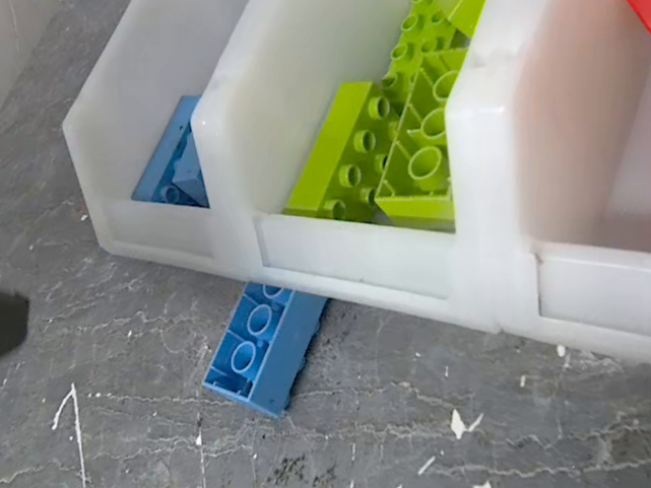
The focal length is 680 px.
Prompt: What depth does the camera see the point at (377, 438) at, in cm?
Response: 25.1 cm

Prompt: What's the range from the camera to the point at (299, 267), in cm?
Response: 25.9 cm

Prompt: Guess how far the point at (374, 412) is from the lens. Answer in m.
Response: 0.256 m

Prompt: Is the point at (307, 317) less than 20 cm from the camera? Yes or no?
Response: no

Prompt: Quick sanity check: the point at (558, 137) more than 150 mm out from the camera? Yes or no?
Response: yes

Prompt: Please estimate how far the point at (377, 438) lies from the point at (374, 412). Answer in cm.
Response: 1.0 cm

